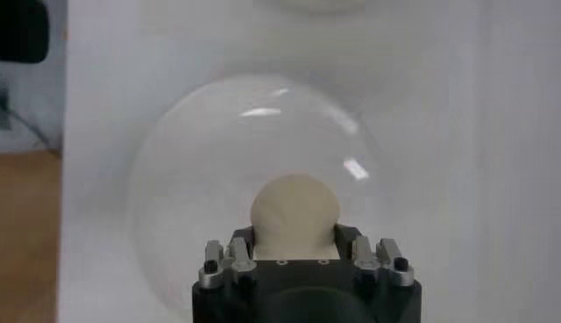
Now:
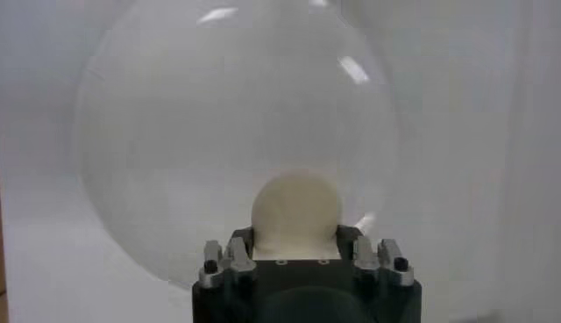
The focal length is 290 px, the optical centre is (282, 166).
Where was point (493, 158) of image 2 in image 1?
[465, 211]
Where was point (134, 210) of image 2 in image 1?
[168, 263]
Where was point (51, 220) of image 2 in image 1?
[99, 273]
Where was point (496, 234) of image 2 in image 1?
[474, 278]
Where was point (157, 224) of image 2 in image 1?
[186, 275]
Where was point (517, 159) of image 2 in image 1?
[486, 211]
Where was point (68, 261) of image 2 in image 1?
[110, 308]
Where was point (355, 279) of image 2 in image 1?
on the gripper
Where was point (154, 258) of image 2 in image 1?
[182, 304]
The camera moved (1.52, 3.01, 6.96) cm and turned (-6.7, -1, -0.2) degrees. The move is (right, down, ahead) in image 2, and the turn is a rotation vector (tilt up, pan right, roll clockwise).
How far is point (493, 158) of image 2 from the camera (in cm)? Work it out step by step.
Same point in image 1: (465, 211)
Lens distortion: small
Without the rotation = (465, 211) rotated by (6.7, 1, 0.2) degrees = (470, 178)
Shift in x = 470 - 493 = -23 px
Pixels from centre = 470 - 282 = 188 px
Depth = (focal length · move right - pixels from centre · move ahead) / shift = (290 · 1.52 - 188 · 6.96) / (-23) = (440.8 - 1308.48) / (-23) = -867.68 / (-23) = 37.7 cm
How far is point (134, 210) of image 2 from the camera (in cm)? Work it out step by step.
Same point in image 1: (168, 263)
Lens distortion: small
Without the rotation = (168, 263) rotated by (6.7, 1, 0.2) degrees = (177, 226)
Shift in x = 177 - 134 = 43 px
Pixels from centre = 177 - 282 = -105 px
Depth = (focal length · move right - pixels from centre · move ahead) / shift = (290 · 1.52 - (-105) · 6.96) / 43 = (440.8 - (-730.8)) / 43 = 1171.6 / 43 = 27.2 cm
